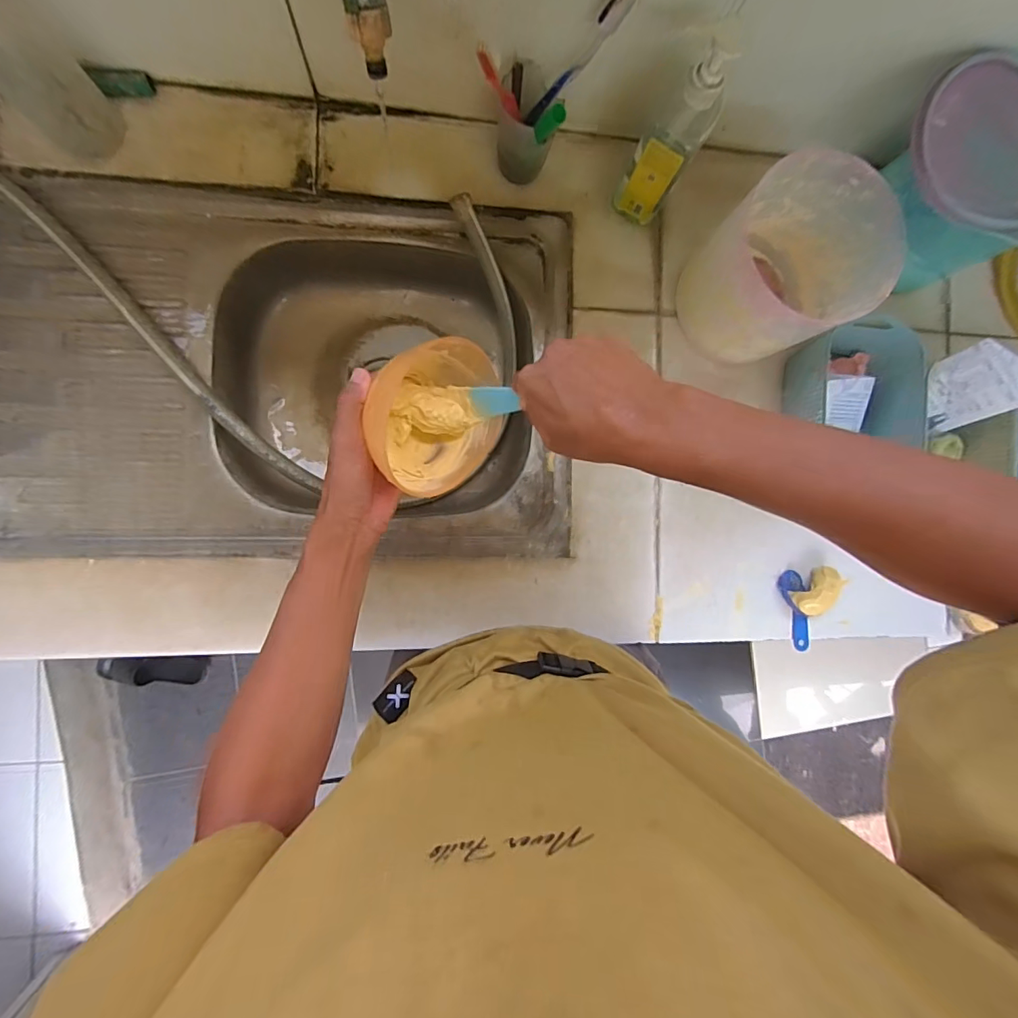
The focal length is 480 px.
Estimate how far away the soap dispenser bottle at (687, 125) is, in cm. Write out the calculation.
Opposite edges: (744, 0), (632, 222)
Real size ≈ 24.9 cm
Size in pixels = sqrt((744 - 632)^2 + (222 - 0)^2) = 249 px
Distance from the camera = focal length * real size / size in pixels = 480 * 24.9 / 249 = 48.0 cm
